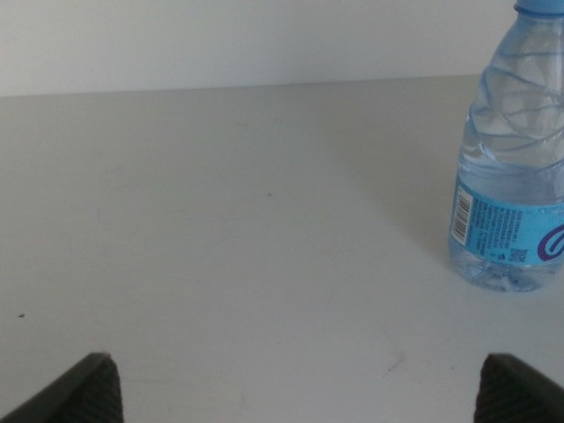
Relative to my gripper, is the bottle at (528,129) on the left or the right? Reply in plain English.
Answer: The bottle at (528,129) is positioned to the gripper's right.
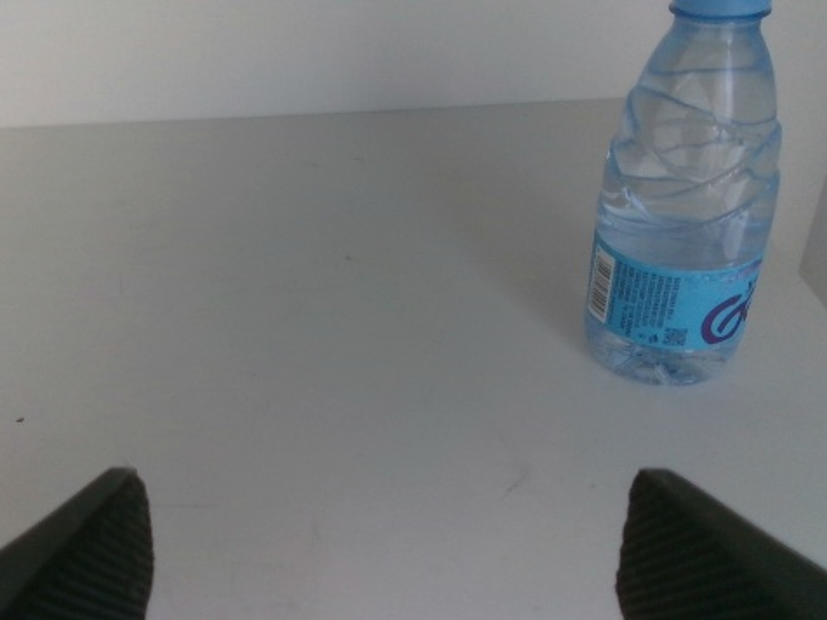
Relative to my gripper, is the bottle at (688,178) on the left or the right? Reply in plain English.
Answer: The bottle at (688,178) is positioned to the gripper's right.
